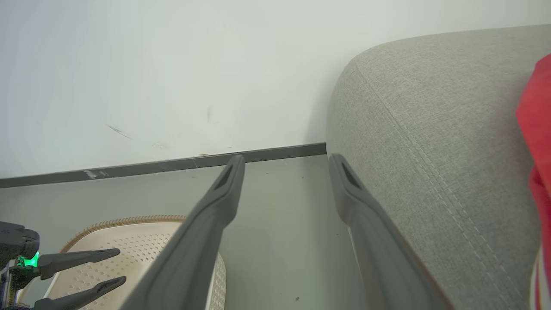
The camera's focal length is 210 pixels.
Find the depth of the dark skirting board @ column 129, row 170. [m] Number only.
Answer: 0.645
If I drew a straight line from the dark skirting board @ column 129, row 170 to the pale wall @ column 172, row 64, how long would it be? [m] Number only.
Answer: 0.409
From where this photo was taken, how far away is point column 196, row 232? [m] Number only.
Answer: 0.065
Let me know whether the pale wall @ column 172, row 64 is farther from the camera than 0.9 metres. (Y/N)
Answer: N
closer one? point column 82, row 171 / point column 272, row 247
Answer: point column 272, row 247
